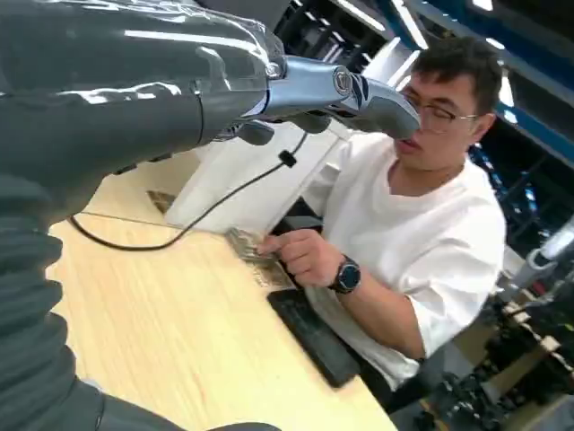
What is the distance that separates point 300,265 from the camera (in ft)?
1.826

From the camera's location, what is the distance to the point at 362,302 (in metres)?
0.590

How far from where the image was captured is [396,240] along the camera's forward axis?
65.7 centimetres

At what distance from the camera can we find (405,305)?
591 mm

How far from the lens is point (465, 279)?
0.593 m

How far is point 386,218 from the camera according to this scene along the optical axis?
677 mm

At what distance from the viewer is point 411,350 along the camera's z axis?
1.962ft
